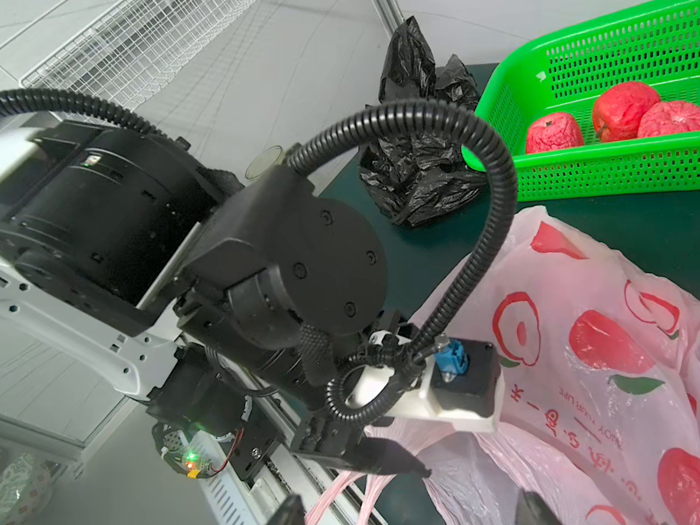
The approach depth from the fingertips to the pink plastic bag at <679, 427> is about 108 mm.
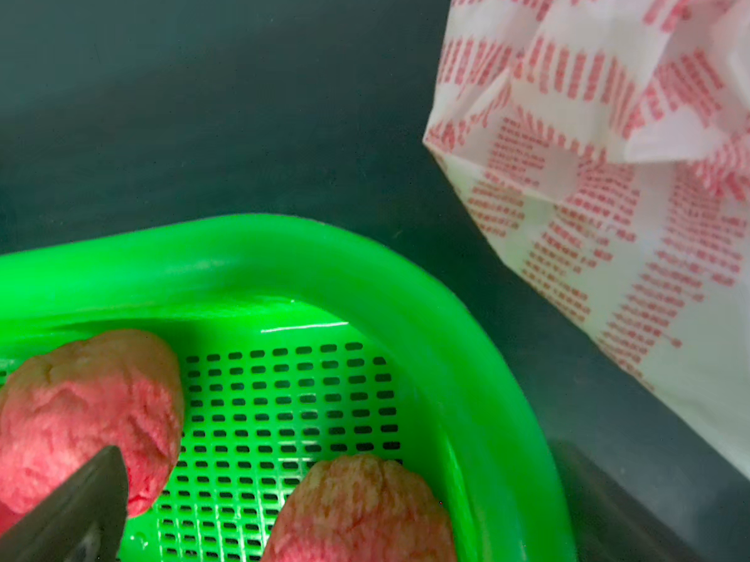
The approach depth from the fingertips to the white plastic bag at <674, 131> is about 26 mm.
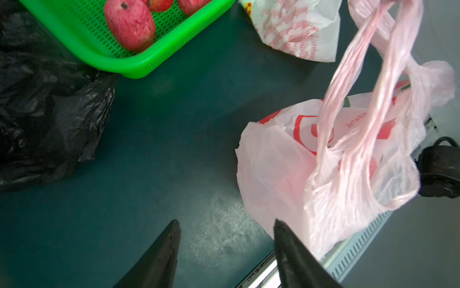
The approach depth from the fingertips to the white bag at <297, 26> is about 337 mm.
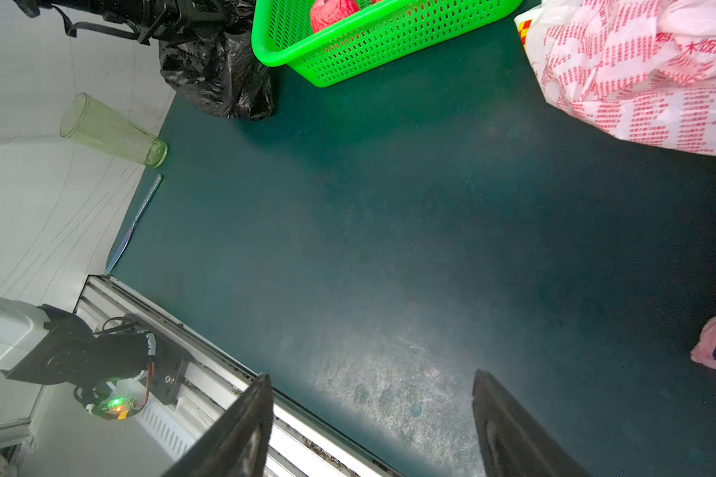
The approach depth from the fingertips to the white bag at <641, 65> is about 170 mm.
